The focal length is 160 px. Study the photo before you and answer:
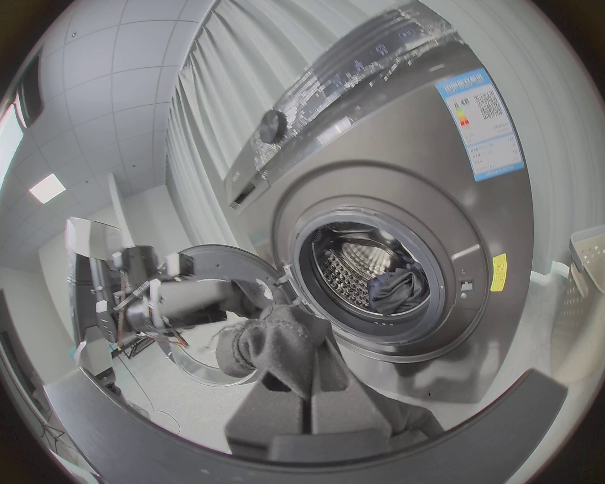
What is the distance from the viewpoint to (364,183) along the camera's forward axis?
21.3 centimetres

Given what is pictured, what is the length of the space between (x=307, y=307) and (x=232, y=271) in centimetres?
23.4

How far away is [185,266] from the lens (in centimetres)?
17.8

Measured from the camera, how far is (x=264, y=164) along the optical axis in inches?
11.57

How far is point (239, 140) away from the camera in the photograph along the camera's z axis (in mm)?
1013

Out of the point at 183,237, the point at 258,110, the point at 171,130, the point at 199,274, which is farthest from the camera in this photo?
the point at 183,237

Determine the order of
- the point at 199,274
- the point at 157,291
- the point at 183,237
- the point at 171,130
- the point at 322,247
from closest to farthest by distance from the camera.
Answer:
the point at 157,291
the point at 199,274
the point at 322,247
the point at 171,130
the point at 183,237

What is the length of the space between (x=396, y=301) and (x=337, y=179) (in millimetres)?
305

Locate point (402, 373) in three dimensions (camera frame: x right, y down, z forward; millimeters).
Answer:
(261, 346, 310)

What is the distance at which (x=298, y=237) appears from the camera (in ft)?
1.133

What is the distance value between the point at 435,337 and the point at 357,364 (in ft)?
0.979

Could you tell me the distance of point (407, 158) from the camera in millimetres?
157

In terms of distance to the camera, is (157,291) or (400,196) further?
(400,196)

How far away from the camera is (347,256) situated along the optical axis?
0.660 meters

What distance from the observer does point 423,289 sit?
1.000 feet

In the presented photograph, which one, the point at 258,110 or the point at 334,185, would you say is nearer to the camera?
the point at 334,185

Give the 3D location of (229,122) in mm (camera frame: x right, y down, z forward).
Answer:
(-546, -896, 992)

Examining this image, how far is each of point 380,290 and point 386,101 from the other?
15.40 inches

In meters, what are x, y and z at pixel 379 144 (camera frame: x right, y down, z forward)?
(0.093, -0.117, 0.169)

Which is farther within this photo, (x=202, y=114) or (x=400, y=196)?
(x=202, y=114)

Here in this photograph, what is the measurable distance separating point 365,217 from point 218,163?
4.888 feet

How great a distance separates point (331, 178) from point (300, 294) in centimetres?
32.7

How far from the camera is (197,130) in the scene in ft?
4.170
